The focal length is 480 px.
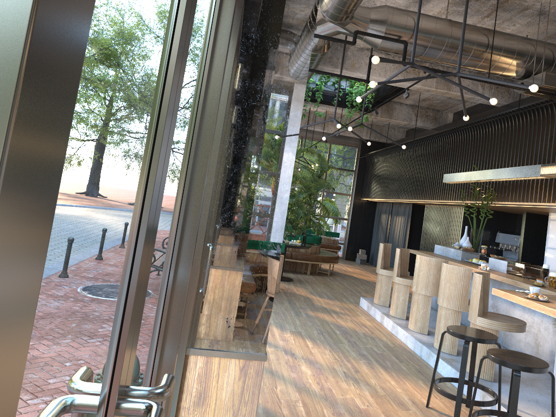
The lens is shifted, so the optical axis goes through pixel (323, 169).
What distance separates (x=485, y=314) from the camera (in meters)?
4.91

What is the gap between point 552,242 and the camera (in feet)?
26.1

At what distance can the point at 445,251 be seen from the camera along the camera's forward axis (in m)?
8.10

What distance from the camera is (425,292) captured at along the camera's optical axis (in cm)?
616

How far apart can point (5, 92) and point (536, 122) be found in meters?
7.81

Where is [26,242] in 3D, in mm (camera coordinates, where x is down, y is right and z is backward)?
(33, -134, -218)

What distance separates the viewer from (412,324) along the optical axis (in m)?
6.25

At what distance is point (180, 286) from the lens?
1.57m

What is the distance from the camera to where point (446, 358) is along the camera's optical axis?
5.17 meters

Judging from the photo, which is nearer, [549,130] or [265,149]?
[265,149]

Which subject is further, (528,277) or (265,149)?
(528,277)

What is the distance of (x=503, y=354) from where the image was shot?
3.42 m

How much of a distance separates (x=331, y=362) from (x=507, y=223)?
21.5ft

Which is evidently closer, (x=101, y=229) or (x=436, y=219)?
(x=101, y=229)

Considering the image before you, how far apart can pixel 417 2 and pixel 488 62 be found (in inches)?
52.5

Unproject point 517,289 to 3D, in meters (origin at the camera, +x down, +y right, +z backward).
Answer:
(1.48, 2.41, -6.00)

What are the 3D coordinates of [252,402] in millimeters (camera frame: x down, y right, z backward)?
(1137, -347, -2361)

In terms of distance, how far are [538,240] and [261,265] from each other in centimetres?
801

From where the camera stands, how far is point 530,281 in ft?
18.3

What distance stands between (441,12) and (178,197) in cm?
608

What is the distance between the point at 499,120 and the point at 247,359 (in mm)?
6871

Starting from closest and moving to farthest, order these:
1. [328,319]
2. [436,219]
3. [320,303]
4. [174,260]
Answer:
1. [174,260]
2. [328,319]
3. [320,303]
4. [436,219]

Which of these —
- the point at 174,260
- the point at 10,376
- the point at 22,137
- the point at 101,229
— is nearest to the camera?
the point at 22,137
